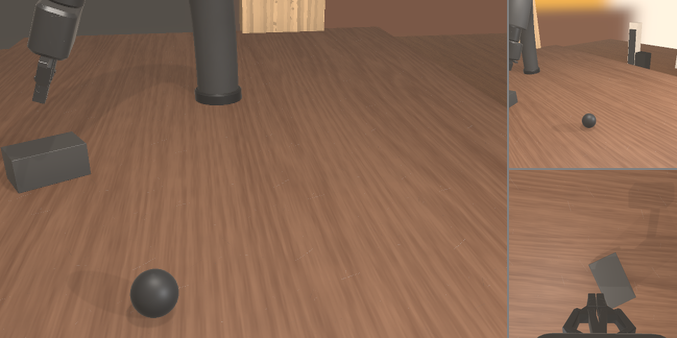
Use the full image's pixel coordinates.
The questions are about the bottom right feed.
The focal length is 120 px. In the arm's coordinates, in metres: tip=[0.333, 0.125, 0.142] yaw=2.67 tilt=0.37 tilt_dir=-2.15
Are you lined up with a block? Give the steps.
Block: pixel (612, 280)
Spot straight below the gripper: (590, 284)
Error right in the picture ≈ 0.039 m
Error up in the picture ≈ 0.013 m
Picture right, in the arm's axes = (cos(yaw), sin(yaw)) = (cos(2.67), sin(2.67)) = (-0.891, 0.454)
Picture up, in the arm's axes = (-sin(yaw), cos(yaw)) = (-0.454, -0.891)
Move = error right × picture right + error up × picture up = 0.039 × (-0.891, 0.454) + 0.013 × (-0.454, -0.891) = (-0.041, 0.006) m
Target = tip + move = (0.333, 0.125) + (-0.041, 0.006) = (0.292, 0.131) m
Length of the move = √((-0.041)² + 0.006²) = 0.041 m
Lined up (within 0.02 m)? 0.041 ≥ 0.02, so no
